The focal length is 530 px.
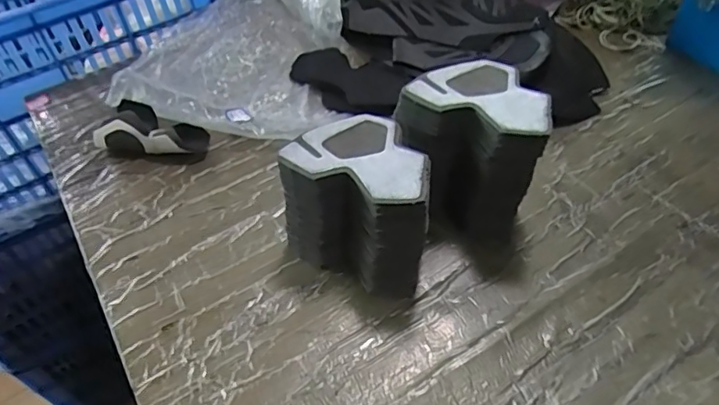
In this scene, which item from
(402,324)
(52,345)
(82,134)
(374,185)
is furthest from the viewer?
(52,345)

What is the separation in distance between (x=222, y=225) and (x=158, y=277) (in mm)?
79

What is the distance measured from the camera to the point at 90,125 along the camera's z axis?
62.4 cm

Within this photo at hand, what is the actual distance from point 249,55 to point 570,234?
456 mm

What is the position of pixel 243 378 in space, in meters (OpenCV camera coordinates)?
(-0.094, 0.142, 0.430)

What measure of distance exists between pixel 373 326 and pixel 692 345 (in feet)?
0.855

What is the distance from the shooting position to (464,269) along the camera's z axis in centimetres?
49.0

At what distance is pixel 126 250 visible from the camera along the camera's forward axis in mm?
520

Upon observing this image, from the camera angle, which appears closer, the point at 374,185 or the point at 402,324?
the point at 374,185

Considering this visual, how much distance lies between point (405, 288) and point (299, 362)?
112 millimetres

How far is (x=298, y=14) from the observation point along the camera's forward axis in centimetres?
75.8

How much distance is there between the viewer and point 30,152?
28.69 inches

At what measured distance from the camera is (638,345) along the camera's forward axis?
0.436 m

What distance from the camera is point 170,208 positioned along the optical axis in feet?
1.806

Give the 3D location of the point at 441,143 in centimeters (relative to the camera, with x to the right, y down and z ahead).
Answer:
(7.1, -5.2, 46.5)

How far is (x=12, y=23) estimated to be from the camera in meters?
0.610

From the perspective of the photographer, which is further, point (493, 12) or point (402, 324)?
point (493, 12)

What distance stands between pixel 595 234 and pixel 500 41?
0.268 m

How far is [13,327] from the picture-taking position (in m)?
0.891

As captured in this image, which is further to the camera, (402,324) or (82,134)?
(82,134)

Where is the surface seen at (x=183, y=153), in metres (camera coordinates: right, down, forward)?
(-0.195, -0.054, 0.590)

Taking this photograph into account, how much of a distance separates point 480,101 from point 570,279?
0.595ft

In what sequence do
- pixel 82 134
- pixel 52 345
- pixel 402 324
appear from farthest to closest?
pixel 52 345
pixel 82 134
pixel 402 324
